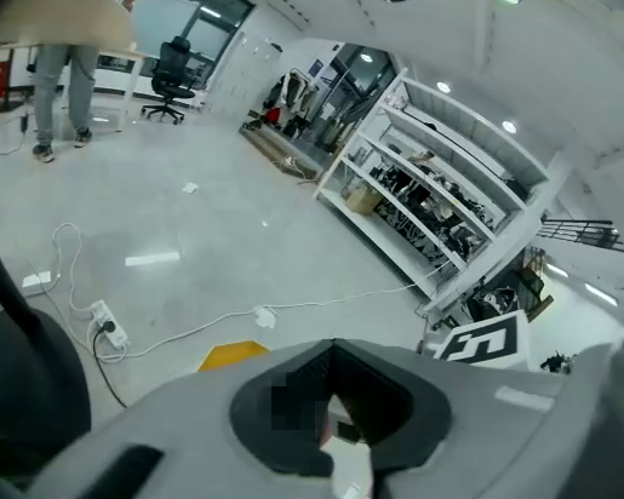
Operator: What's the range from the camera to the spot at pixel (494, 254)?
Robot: 4.8 feet.
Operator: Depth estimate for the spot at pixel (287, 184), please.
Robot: 7.3 feet.
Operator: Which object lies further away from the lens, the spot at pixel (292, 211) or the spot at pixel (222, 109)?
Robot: The spot at pixel (222, 109).
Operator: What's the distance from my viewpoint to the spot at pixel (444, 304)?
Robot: 6.0 feet.
